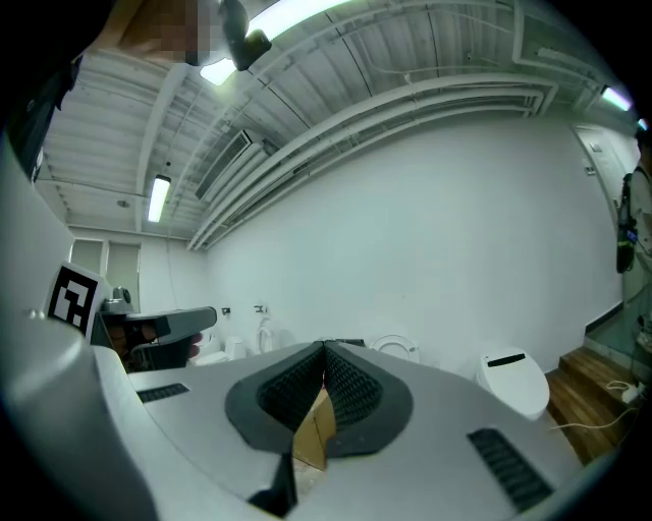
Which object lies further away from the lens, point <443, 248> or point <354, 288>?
point <354, 288>
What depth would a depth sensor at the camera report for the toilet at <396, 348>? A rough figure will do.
0.9 meters
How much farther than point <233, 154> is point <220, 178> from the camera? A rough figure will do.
0.3 meters
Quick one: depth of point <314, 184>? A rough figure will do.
1.7 meters
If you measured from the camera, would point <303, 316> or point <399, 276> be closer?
point <399, 276>
